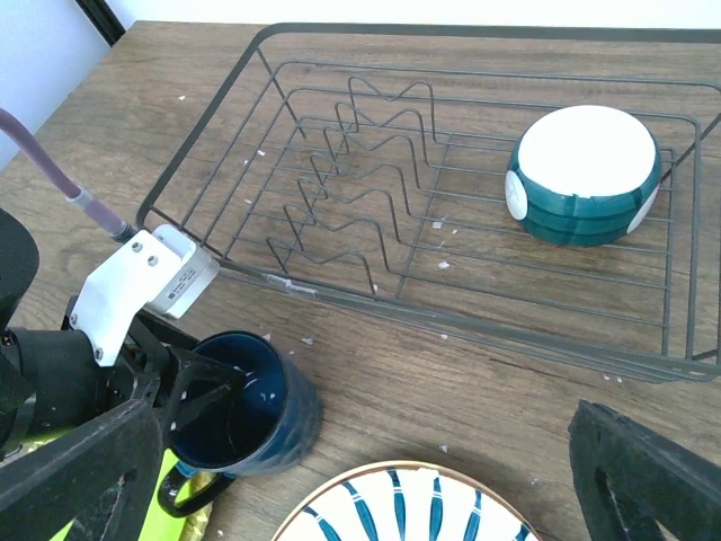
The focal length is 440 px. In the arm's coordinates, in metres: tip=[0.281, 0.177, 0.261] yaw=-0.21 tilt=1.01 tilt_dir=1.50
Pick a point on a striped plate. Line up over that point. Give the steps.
Striped plate: at (399, 500)
Spot straight below the gripper: (437, 503)
Gap right in the picture: about -0.024 m
Gap up in the picture: about 0.002 m
Picture right, in the arm's axes = (cos(yaw), sin(yaw)) = (cos(-0.21), sin(-0.21)) = (0.978, -0.208)
Picture up, in the arm's axes = (-sin(yaw), cos(yaw)) = (0.208, 0.978)
Move = gap right * picture right + gap up * picture up = -0.024 * (0.978, -0.208) + 0.002 * (0.208, 0.978) = (-0.023, 0.007) m
Target = tip + move = (0.281, 0.177) + (-0.023, 0.007) = (0.258, 0.184) m
Distance to move = sqrt((-0.023)^2 + 0.007^2) = 0.024 m
Lined up already (within 0.02 m)? 0.024 >= 0.02, so no
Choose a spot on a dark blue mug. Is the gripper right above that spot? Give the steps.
Dark blue mug: at (264, 448)
Spot straight below the gripper: (437, 503)
Gap right in the picture: about -0.098 m
Gap up in the picture: about 0.027 m
Picture right, in the arm's axes = (cos(yaw), sin(yaw)) = (cos(-0.21), sin(-0.21)) = (0.978, -0.208)
Picture up, in the arm's axes = (-sin(yaw), cos(yaw)) = (0.208, 0.978)
Move = gap right * picture right + gap up * picture up = -0.098 * (0.978, -0.208) + 0.027 * (0.208, 0.978) = (-0.090, 0.047) m
Target = tip + move = (0.281, 0.177) + (-0.090, 0.047) = (0.191, 0.224) m
Distance to move = sqrt((-0.090)^2 + 0.047^2) = 0.102 m
Lined up (within 0.02 m)? 0.102 >= 0.02, so no
